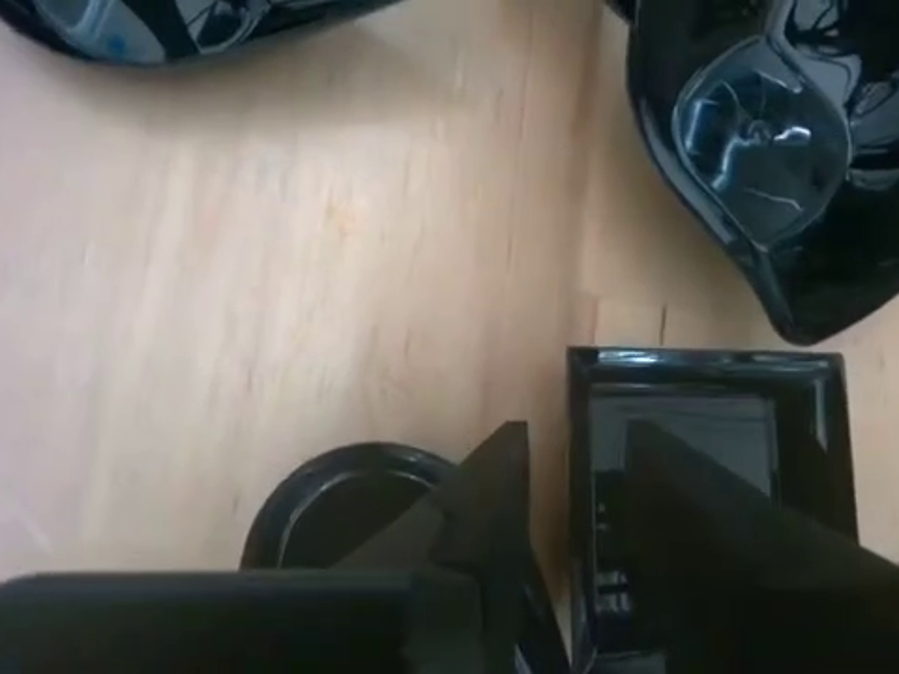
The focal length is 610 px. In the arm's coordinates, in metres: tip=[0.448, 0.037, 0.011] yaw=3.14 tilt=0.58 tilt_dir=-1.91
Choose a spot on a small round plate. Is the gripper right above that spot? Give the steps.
Small round plate: pixel (334, 495)
Where the gripper would land: (583, 445)
Offset right in the picture: about -0.044 m
Offset up in the picture: about -0.009 m
Picture right, in the arm's axes = (cos(yaw), sin(yaw)) = (cos(3.14), sin(3.14)) = (-1.000, 0.002)
Picture up, in the arm's axes = (-sin(yaw), cos(yaw)) = (-0.002, -1.000)
Move = offset right * picture right + offset up * picture up = -0.044 * (-1.000, 0.002) + (-0.009) * (-0.002, -1.000) = (0.044, 0.009) m
New position = tip + move = (0.448, 0.037) + (0.044, 0.009) = (0.492, 0.046) m
Distance to move = sqrt(0.044^2 + 0.009^2) = 0.045 m
Lined up (within 0.02 m)? 0.045 >= 0.02, so no
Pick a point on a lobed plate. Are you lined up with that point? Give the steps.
Lobed plate: pixel (802, 131)
Where the gripper would land: (583, 445)
Offset right in the picture: about 0.049 m
Offset up in the picture: about 0.066 m
Picture right, in the arm's axes = (cos(yaw), sin(yaw)) = (cos(3.14), sin(3.14)) = (-1.000, 0.002)
Picture up, in the arm's axes = (-sin(yaw), cos(yaw)) = (-0.002, -1.000)
Move = offset right * picture right + offset up * picture up = 0.049 * (-1.000, 0.002) + 0.066 * (-0.002, -1.000) = (-0.049, -0.066) m
New position = tip + move = (0.448, 0.037) + (-0.049, -0.066) = (0.399, -0.029) m
Distance to move = sqrt((-0.049)^2 + (-0.066)^2) = 0.082 m
Lined up (within 0.02 m)? 0.082 >= 0.02, so no
